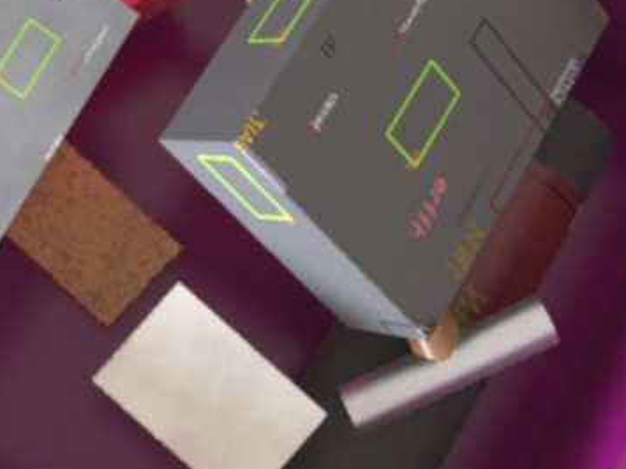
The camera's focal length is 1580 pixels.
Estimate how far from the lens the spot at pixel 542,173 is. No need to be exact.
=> About 85 cm.
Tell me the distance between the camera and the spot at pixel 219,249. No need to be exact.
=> About 91 cm.
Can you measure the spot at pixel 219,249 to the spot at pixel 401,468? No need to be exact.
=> About 17 cm.
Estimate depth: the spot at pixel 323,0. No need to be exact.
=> About 72 cm.
